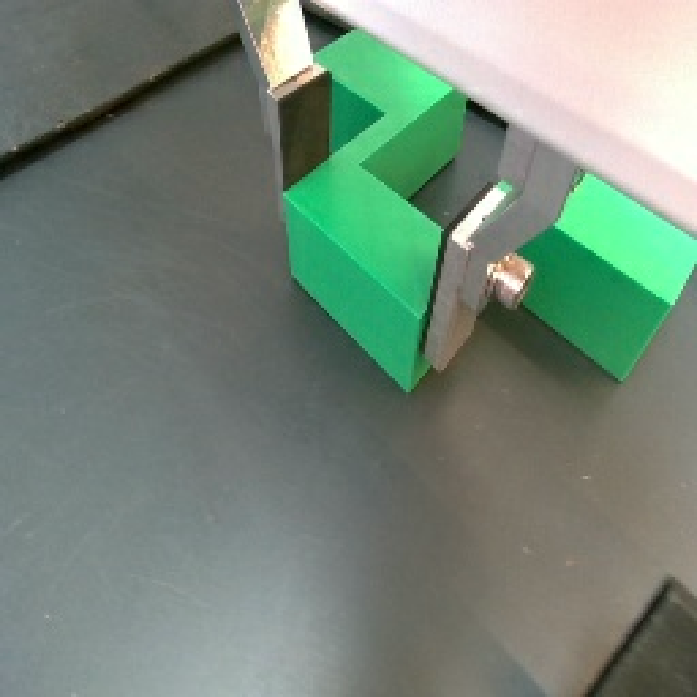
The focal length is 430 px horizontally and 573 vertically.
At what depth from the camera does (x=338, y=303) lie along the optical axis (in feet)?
0.509

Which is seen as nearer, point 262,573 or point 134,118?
point 262,573

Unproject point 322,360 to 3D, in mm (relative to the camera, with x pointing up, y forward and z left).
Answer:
(-2, 151, 6)

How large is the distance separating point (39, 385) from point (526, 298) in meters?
0.176

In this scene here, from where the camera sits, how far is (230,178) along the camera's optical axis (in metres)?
0.203

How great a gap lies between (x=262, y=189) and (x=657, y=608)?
0.180 meters

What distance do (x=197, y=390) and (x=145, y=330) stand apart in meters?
0.032

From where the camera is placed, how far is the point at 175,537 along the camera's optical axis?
12.2 centimetres

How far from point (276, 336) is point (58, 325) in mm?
84

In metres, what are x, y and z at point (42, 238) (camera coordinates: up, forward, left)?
(0.037, 0.185, 0.131)

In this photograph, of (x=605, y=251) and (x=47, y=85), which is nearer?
(x=605, y=251)

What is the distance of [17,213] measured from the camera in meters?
0.194

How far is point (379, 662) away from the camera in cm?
10.6

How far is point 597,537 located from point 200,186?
0.618ft

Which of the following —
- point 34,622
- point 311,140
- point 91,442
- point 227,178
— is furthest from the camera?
point 227,178

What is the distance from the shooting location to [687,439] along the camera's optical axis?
5.28 inches

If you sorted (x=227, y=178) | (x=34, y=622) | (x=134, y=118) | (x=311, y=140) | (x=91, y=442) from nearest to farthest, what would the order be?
(x=34, y=622) < (x=91, y=442) < (x=311, y=140) < (x=227, y=178) < (x=134, y=118)

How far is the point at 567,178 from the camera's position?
0.297ft

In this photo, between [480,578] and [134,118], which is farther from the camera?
[134,118]

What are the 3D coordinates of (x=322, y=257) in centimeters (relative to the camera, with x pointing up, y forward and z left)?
(2.6, 15.8, 0.7)

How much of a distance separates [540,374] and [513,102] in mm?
95

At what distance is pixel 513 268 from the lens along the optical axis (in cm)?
11.5

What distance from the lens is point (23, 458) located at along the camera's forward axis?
0.134 metres
